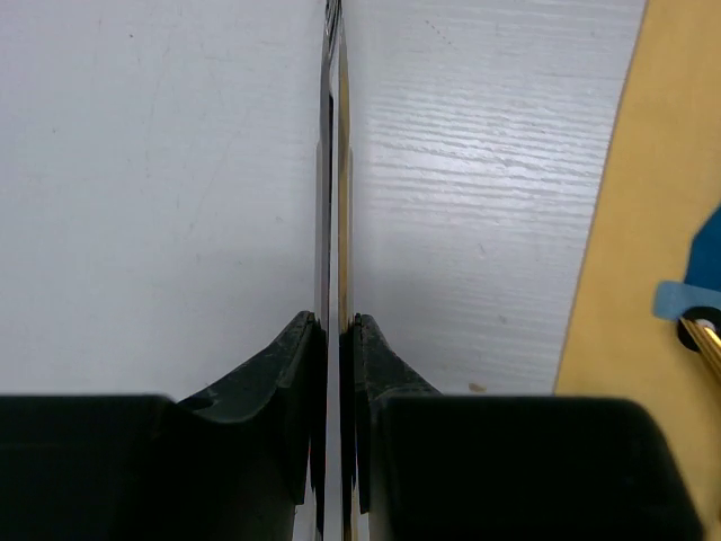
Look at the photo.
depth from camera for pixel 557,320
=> It's about 17.0 centimeters away.
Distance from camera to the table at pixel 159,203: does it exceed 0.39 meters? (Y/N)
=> N
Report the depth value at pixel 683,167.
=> Close to 15.8 centimeters.
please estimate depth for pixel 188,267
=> About 19.1 centimeters.
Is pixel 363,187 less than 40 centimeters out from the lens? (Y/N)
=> Y
